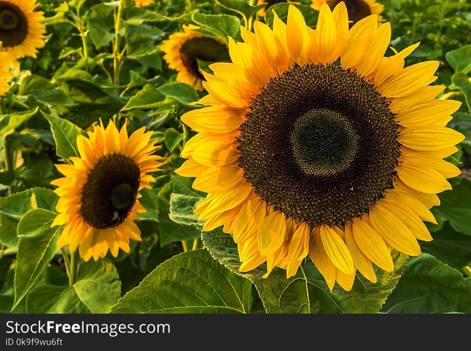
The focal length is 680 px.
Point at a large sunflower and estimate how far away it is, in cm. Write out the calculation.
Position in the image: (320, 146)
Endpoints: (230, 41), (419, 252)
Apparent size = sqrt((419 - 230)^2 + (252 - 41)^2) = 283 px
Physical size: about 18.7 cm
Depth = focal length * physical size / apparent size = 680 * 18.7 / 283 = 44.9 cm
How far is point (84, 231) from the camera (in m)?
0.634
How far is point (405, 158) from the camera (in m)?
0.447
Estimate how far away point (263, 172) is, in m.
0.455
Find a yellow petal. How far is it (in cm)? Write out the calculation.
Position in the image: (430, 138)
Endpoints: (397, 139), (464, 137)
Apparent size = sqrt((464 - 397)^2 + (139 - 137)^2) = 67 px
Physical size: about 4.3 cm
Depth = focal length * physical size / apparent size = 680 * 4.3 / 67 = 43.6 cm
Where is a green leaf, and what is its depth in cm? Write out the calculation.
Position in the image: (306, 282)
Endpoints: (206, 247), (385, 300)
Apparent size = sqrt((385 - 206)^2 + (300 - 247)^2) = 187 px
Physical size: about 12.7 cm
Depth = focal length * physical size / apparent size = 680 * 12.7 / 187 = 46.2 cm
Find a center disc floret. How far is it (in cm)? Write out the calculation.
Position in the image: (319, 145)
Endpoints: (271, 79), (369, 209)
Apparent size = sqrt((369 - 271)^2 + (209 - 79)^2) = 163 px
Physical size: about 10.9 cm
Depth = focal length * physical size / apparent size = 680 * 10.9 / 163 = 45.5 cm
